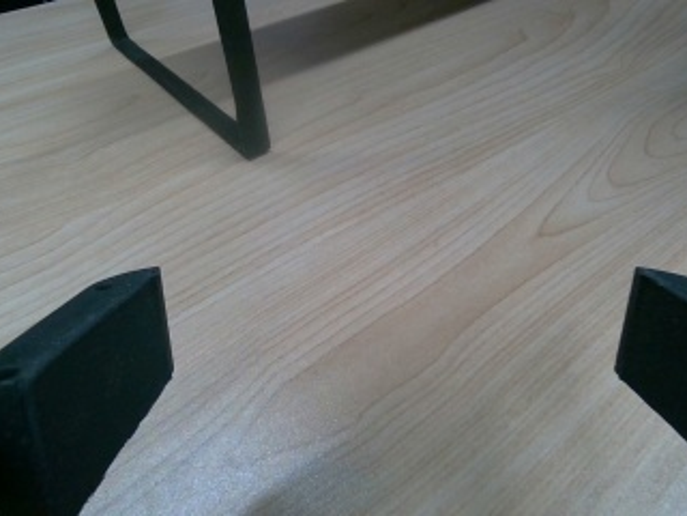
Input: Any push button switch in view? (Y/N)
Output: N
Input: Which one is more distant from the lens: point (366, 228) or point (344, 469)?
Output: point (366, 228)
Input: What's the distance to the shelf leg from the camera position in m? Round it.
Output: approx. 0.23 m
